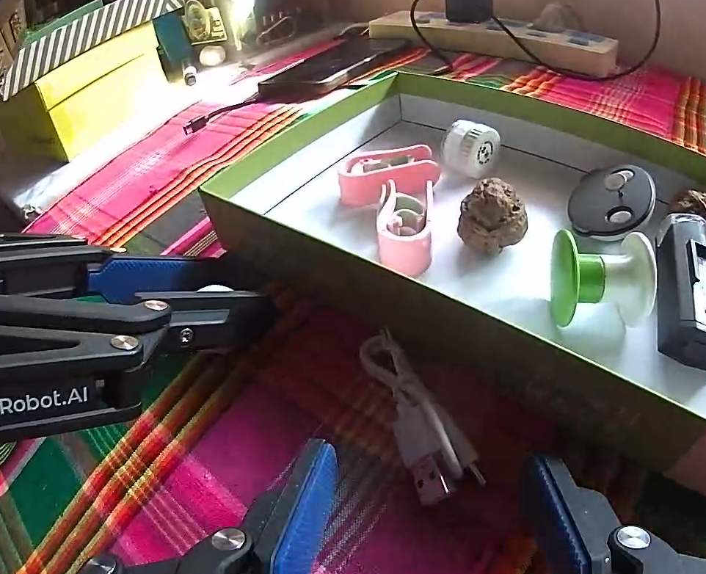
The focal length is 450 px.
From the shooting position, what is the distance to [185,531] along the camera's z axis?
0.392 feet

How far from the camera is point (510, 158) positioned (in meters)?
0.226

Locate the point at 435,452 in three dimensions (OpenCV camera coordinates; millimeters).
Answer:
(21, 44, 112)

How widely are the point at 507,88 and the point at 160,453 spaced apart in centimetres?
31.7

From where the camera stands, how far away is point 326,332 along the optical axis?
16.5 cm

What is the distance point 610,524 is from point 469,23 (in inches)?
17.97

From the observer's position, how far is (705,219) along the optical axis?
0.481 ft

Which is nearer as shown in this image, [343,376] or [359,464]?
[359,464]

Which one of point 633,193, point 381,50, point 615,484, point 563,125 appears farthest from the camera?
point 381,50

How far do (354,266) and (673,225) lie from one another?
12.8 cm

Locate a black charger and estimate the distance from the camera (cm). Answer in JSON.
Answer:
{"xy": [696, 300], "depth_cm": 11.9}

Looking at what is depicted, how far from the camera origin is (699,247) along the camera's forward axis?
0.438 feet

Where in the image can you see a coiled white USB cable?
(422, 432)

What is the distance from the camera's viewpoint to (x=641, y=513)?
9.6 cm

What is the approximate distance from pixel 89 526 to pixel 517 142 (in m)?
0.265

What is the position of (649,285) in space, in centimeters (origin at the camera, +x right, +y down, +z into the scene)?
(9.2, -0.3, 11.9)

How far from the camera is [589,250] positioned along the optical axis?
6.70 inches

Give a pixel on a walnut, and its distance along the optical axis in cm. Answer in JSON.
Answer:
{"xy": [492, 220], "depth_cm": 16.0}

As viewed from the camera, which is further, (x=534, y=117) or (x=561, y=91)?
(x=561, y=91)

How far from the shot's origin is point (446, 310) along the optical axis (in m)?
0.123

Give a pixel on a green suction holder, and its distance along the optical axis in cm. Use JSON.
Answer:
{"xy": [596, 277], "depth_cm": 13.0}
